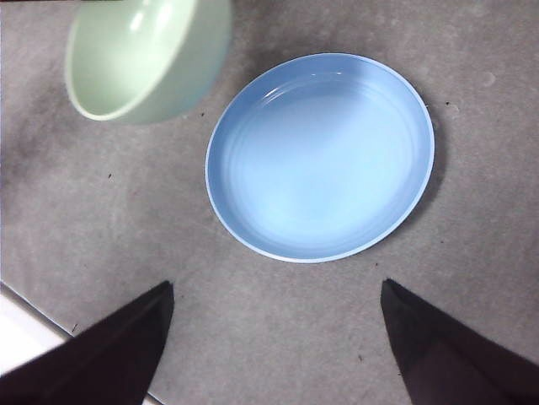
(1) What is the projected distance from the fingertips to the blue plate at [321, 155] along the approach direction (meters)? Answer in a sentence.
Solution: The gripper's remaining advance to be level with the blue plate at [321, 155] is 0.238 m.
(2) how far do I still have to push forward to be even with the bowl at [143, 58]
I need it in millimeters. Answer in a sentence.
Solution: The axial distance from the jaws to the bowl at [143, 58] is 249 mm.
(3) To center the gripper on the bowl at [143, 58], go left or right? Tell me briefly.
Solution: Measured against the claw, the bowl at [143, 58] lies left.
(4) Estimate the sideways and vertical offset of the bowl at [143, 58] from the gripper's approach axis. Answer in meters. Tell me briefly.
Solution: It's 0.115 m to the left and 0.068 m up.
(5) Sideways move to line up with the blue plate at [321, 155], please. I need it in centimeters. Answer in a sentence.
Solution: The arm's lateral step to align the jaws with the blue plate at [321, 155] is 4.1 cm to the right.
